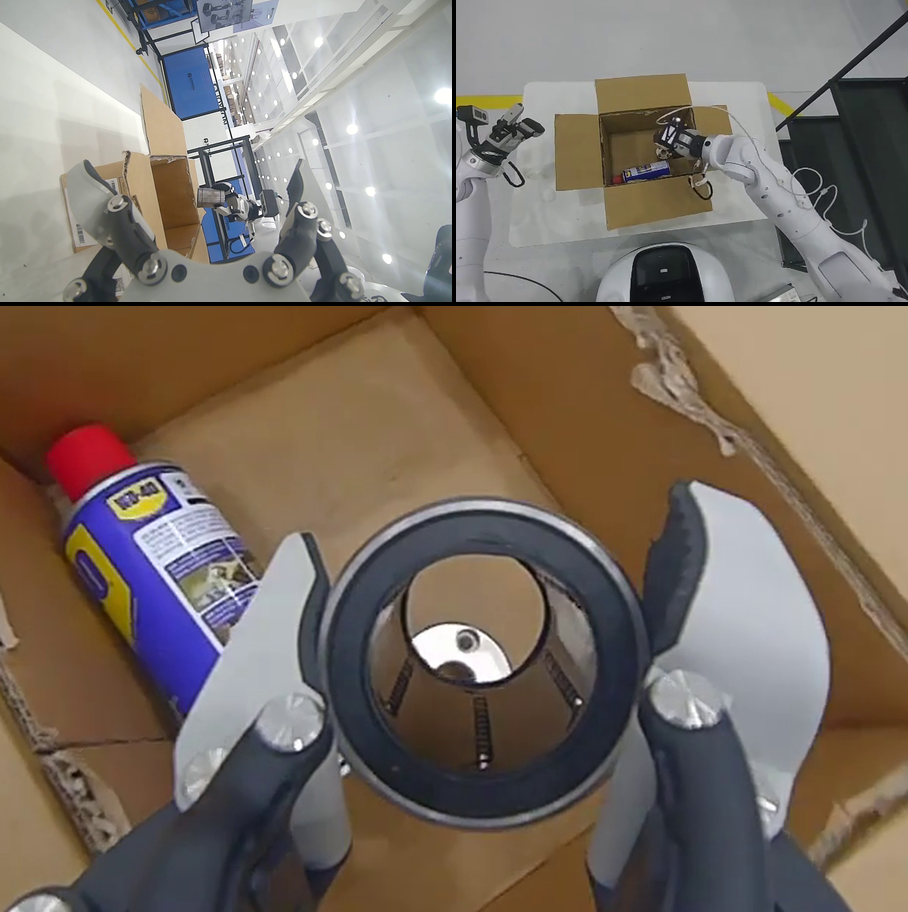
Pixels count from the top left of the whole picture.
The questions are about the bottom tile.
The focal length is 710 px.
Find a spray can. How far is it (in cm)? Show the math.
Position in the image: (159, 573)
Edge pixels: (93, 600), (220, 508)
Size in pixels = √((220 − 93)² + (600 − 508)²) = 157 px
Actual size ≈ 6.3 cm
Depth = focal length × actual size / size in pixels = 710 × 6.3 / 157 = 28.5 cm
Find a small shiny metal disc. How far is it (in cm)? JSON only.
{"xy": [449, 648], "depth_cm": 33.8}
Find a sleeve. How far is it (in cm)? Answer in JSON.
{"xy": [483, 803], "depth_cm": 9.8}
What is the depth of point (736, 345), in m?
0.23
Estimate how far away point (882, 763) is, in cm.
22.1
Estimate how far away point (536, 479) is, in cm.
38.5
